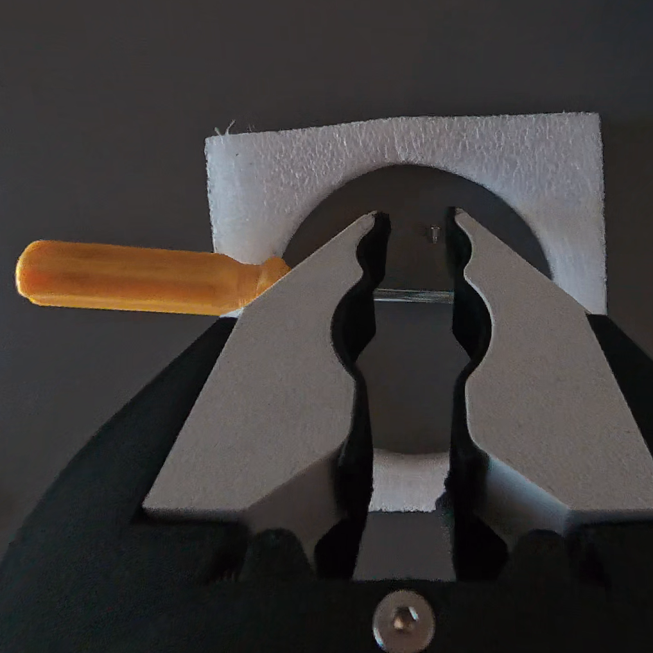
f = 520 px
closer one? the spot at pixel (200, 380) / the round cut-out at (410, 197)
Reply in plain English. For the spot at pixel (200, 380) versus the round cut-out at (410, 197), closer to the camera is the spot at pixel (200, 380).
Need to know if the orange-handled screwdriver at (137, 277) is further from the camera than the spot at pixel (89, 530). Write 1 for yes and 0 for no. 1
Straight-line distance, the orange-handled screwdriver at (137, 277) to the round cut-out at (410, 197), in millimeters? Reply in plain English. The Euclidean distance from the orange-handled screwdriver at (137, 277) to the round cut-out at (410, 197) measures 81 millimeters.
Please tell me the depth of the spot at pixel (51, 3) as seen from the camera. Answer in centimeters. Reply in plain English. From where the picture was taken, the spot at pixel (51, 3) is about 17.1 centimeters away.
